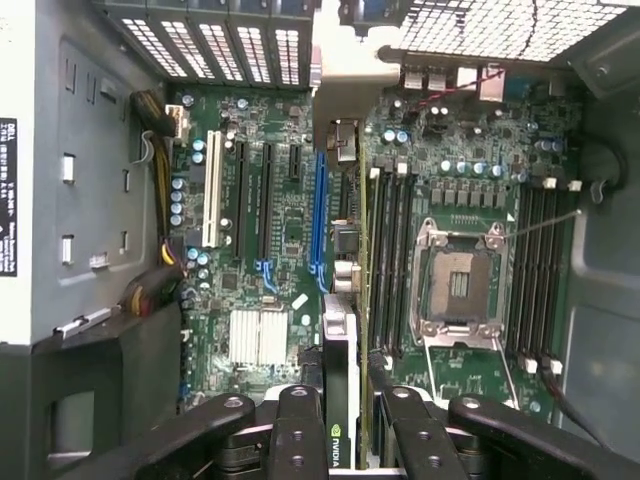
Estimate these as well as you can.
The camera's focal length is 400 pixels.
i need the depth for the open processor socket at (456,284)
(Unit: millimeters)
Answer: 315
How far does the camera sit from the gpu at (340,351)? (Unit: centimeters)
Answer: 12.9
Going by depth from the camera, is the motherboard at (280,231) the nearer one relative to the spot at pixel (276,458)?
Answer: nope
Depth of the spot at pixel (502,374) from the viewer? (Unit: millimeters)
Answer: 321
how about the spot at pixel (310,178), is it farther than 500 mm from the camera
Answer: nope
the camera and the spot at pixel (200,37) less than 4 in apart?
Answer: nope
